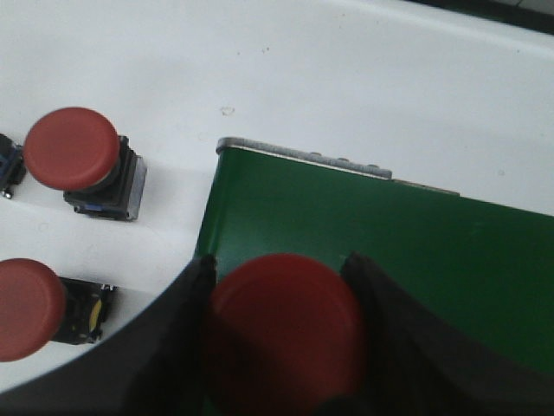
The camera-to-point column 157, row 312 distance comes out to nine centimetres.
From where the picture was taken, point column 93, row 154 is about eighteen centimetres away.
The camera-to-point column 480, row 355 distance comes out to seven centimetres.
